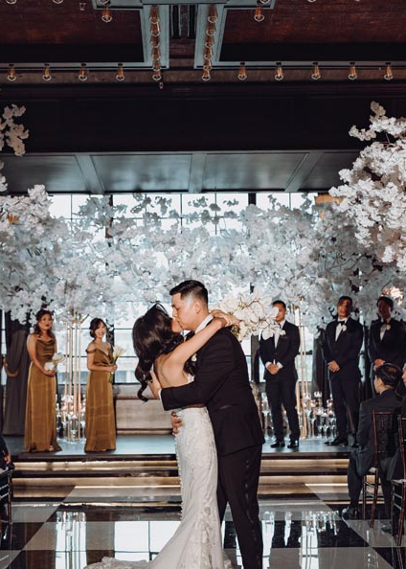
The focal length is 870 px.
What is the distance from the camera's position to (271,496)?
352 inches

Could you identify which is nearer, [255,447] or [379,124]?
[255,447]

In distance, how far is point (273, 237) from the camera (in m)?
13.4

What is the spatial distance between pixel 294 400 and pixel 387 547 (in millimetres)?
5170

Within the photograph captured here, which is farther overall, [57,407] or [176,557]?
[57,407]

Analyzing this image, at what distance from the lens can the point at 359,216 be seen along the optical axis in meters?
9.10

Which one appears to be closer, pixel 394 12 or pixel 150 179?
pixel 394 12

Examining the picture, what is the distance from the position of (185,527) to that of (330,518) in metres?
3.28

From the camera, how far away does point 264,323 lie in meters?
7.29

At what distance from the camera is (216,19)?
310 inches

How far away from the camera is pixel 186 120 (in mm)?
10276

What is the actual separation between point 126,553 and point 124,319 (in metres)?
7.85

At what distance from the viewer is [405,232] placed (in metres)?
8.70

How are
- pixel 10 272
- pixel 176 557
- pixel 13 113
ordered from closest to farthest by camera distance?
1. pixel 176 557
2. pixel 13 113
3. pixel 10 272

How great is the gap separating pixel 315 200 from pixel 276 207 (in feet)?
3.25

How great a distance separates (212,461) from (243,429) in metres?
0.25

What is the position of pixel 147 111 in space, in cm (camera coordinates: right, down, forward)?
(-65, -202, 1028)

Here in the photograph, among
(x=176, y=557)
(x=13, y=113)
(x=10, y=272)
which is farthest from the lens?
(x=10, y=272)

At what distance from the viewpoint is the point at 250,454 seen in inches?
188

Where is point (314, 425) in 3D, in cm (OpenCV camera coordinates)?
(171, 217, 1325)

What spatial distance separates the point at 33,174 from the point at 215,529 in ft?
28.9

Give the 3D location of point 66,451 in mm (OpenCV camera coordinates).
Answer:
(-1784, 2182, 11223)

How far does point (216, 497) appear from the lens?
15.5 feet
